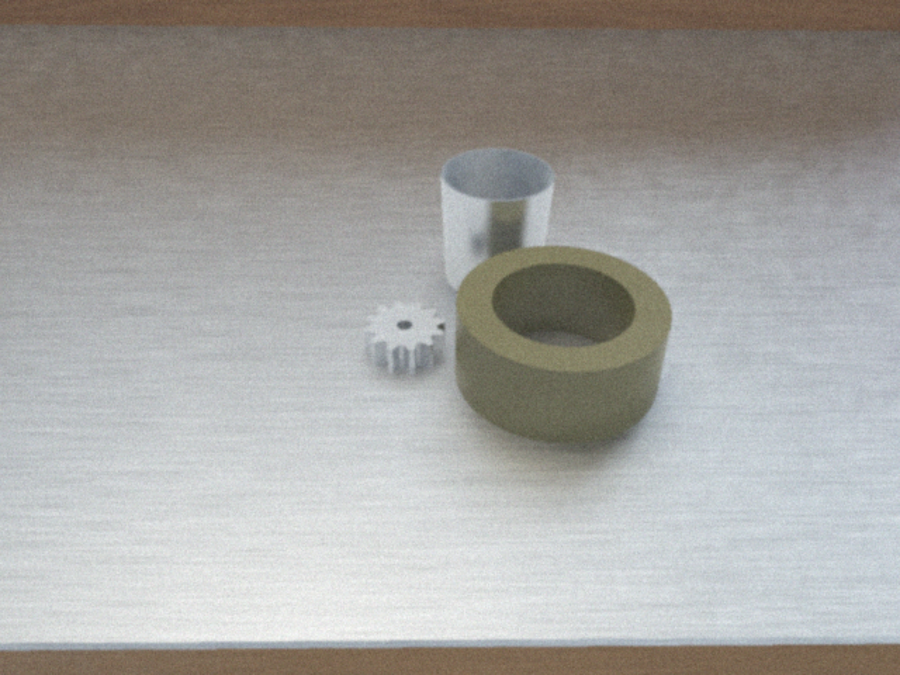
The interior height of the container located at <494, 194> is 68 mm.
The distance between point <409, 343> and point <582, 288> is 104 mm.
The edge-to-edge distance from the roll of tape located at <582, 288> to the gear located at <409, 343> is 8 mm.
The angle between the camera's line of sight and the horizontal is 38°.
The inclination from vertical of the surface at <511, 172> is 3°.
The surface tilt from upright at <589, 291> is 0°.
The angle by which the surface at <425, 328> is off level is 1°.
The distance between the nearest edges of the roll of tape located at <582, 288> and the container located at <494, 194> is 13 mm.
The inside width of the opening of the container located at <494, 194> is 64 mm.
